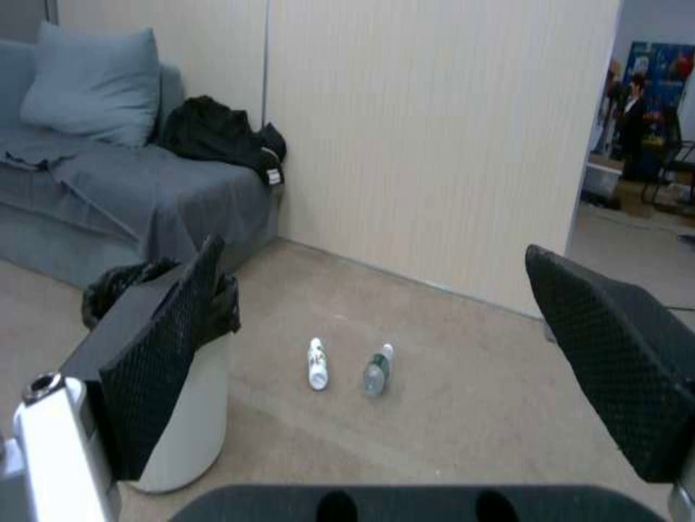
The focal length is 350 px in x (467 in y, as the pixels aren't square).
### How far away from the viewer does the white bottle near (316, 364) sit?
Measured from the camera, the white bottle near (316, 364) is 0.916m away.

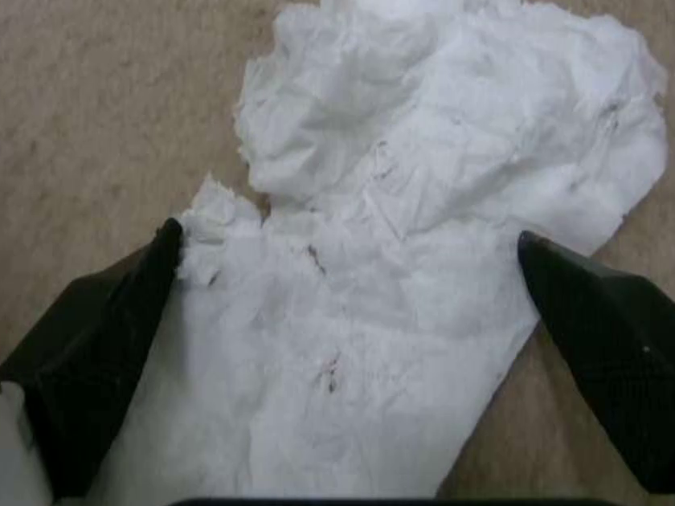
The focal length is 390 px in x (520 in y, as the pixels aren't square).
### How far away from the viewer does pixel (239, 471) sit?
Measured from the camera, pixel (239, 471) is 0.098m away.

